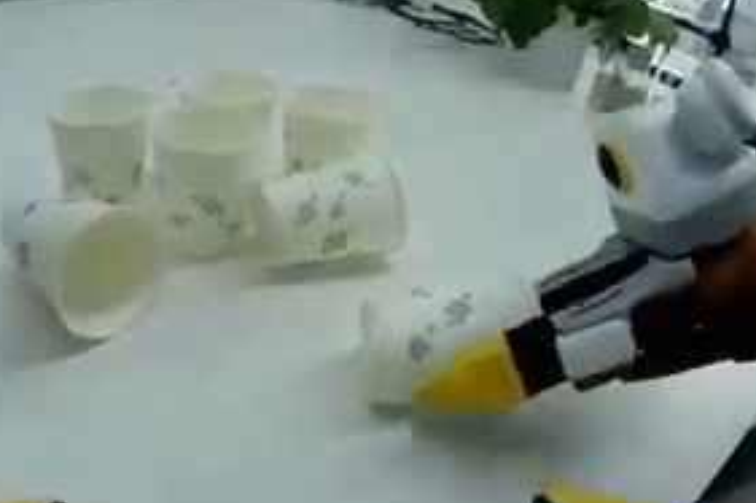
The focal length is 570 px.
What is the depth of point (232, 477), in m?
0.243
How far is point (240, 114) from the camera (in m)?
0.366
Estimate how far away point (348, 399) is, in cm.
28.9
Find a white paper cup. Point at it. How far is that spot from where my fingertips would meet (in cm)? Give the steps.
Where the fingertips would meet: at (285, 455), depth: about 12.4 cm
White paper cup: at (326, 213), depth: about 34.2 cm
Ahead = object depth - fingertip depth = 34.2 - 12.4 = 21.8 cm
Right of the fingertips: about 2.1 cm
Down from the fingertips: about -6.4 cm
Distance = sqrt(ahead^2 + right^2 + down^2) = sqrt(21.8^2 + 2.1^2 + (-6.4)^2) = 22.8 cm
